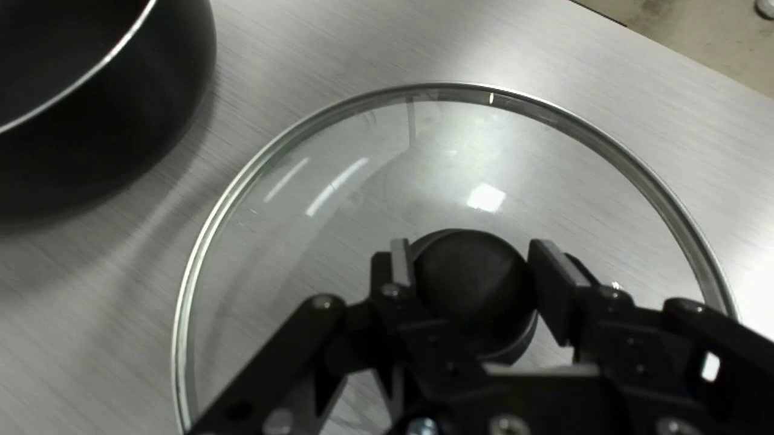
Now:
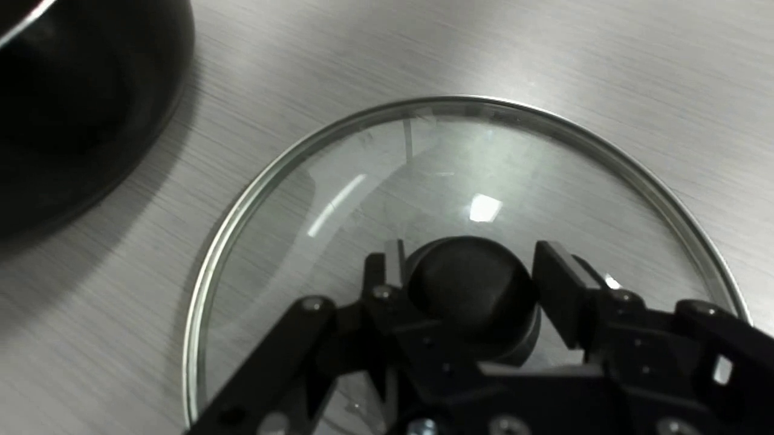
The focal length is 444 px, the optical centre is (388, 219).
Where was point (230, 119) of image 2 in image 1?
[241, 124]
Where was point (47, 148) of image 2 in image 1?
[103, 149]
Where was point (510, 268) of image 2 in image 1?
moved
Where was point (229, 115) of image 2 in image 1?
[240, 120]
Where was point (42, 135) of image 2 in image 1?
[101, 140]
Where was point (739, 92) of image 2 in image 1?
[655, 141]
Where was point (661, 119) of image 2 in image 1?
[591, 158]
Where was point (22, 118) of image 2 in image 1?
[90, 130]
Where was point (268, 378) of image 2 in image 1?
on the gripper
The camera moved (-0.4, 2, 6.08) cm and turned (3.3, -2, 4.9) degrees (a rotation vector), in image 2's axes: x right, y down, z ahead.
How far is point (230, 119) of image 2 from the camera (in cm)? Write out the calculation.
In image 1: (241, 124)
Lens distortion: small
Corrected for the turn = (241, 124) rotated by (-3.3, 2, -4.9) degrees = (253, 163)
Parallax in y = 163 - 119 = 44 px
Pixels from centre = 163 - 219 = -56 px
Depth = (focal length × move down - pixels from centre × move ahead) / parallax = (444 × 2 - (-56) × 6.08) / 44 = (888 - (-340.48)) / 44 = 1228.48 / 44 = 27.9 cm
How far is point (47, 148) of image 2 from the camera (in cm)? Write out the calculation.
In image 1: (103, 149)
Lens distortion: small
Corrected for the turn = (103, 149) rotated by (-3.3, 2, -4.9) degrees = (122, 199)
Parallax in x = 122 - 47 = 75 px
Pixels from centre = 122 - 388 = -266 px
Depth = (focal length × move right - pixels from centre × move ahead) / parallax = (444 × (-0.4) - (-266) × 6.08) / 75 = (-177.6 - (-1617.28)) / 75 = 1439.68 / 75 = 19.2 cm
